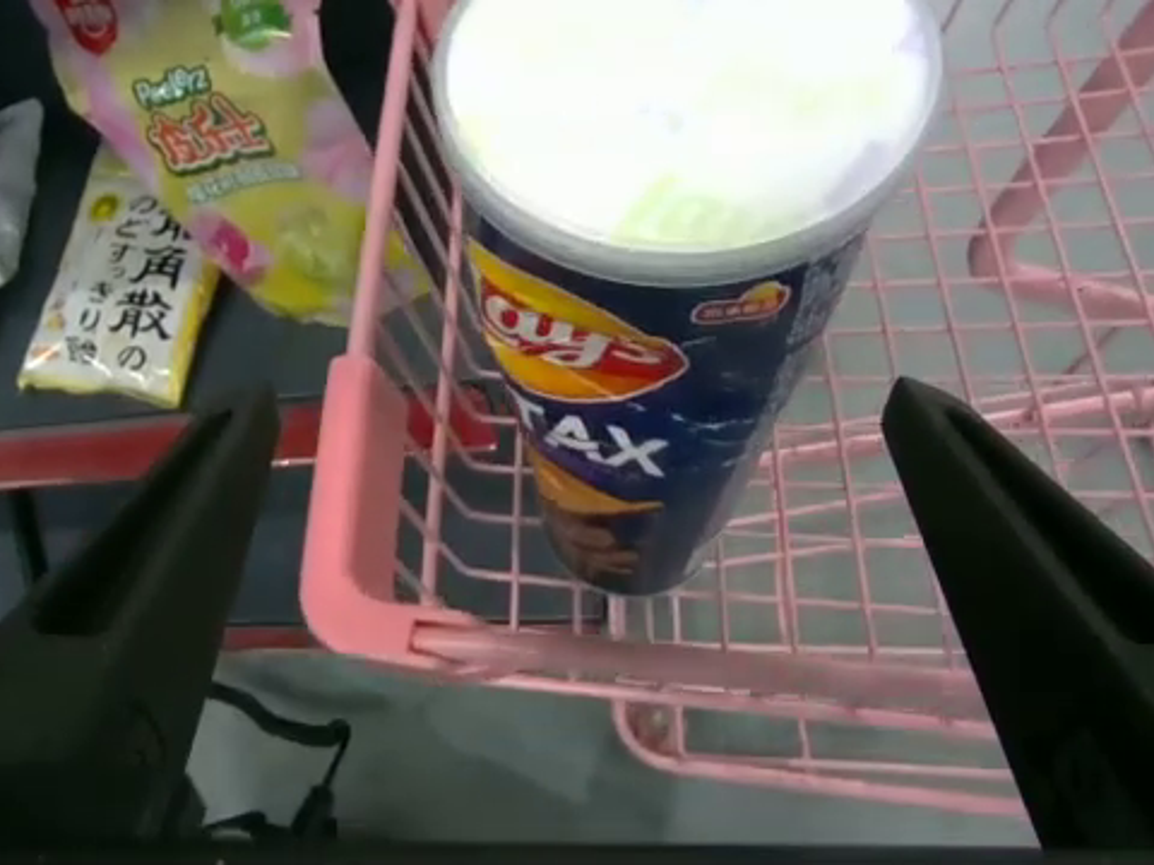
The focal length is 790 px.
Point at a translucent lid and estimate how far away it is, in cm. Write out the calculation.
Pixel: (681, 133)
Edges: (445, 142), (919, 142)
Size in pixels = 919 − 445 = 474 px
Physical size ≈ 5.9 cm
Depth = focal length × physical size / size in pixels = 790 × 5.9 / 474 = 9.8 cm
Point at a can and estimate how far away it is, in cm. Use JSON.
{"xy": [676, 200], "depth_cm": 9.5}
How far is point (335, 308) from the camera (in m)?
0.481
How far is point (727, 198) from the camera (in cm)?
9.3
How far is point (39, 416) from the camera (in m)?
0.536
